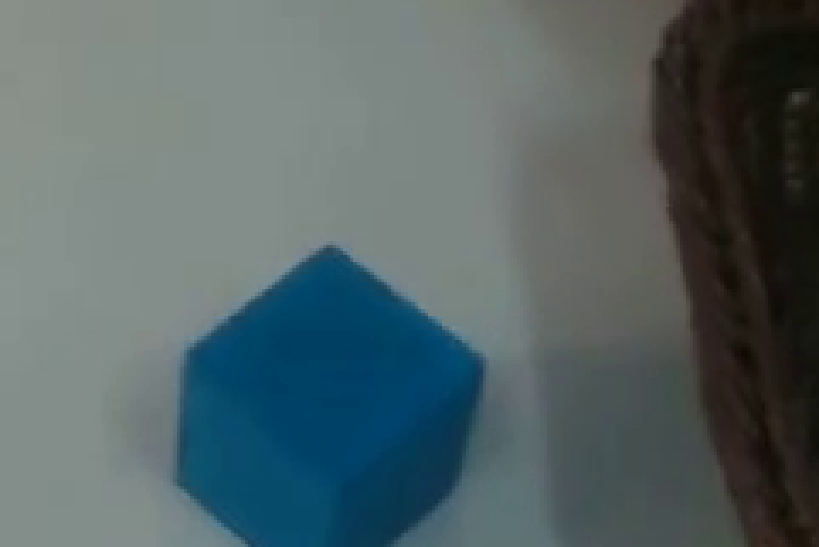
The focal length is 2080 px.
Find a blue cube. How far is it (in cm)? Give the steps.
Pixel: (327, 402)
Edge pixels: (228, 527), (413, 311)
Apparent size = √((413 − 228)² + (527 − 311)²) = 284 px
Real size ≈ 6.6 cm
Distance from the camera = focal length × real size ÷ apparent size = 2080 × 6.6 ÷ 284 = 48.3 cm
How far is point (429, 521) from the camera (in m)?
0.496
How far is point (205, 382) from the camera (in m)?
0.457
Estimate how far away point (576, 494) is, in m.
0.502
